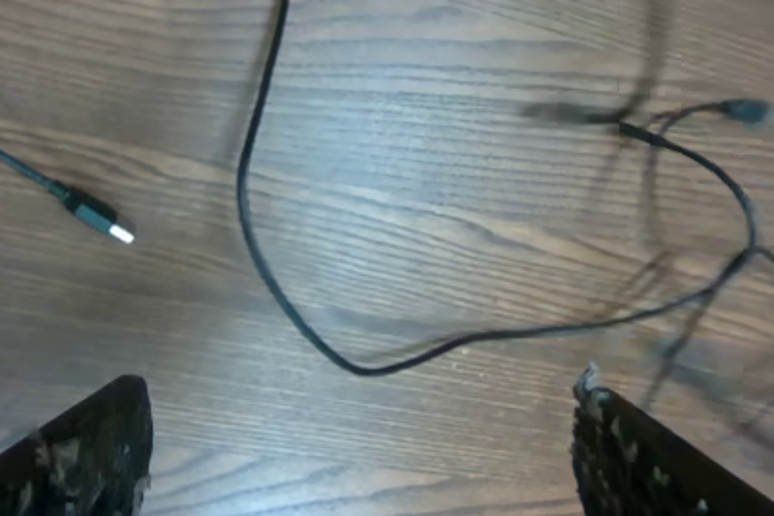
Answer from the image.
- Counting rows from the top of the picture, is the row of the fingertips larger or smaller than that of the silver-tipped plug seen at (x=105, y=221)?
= larger
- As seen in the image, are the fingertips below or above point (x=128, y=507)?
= above
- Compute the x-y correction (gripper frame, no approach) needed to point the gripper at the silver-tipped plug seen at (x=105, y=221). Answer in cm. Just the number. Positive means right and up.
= -13.7, -8.2
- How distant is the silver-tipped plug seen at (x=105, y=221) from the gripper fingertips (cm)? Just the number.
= 26.5
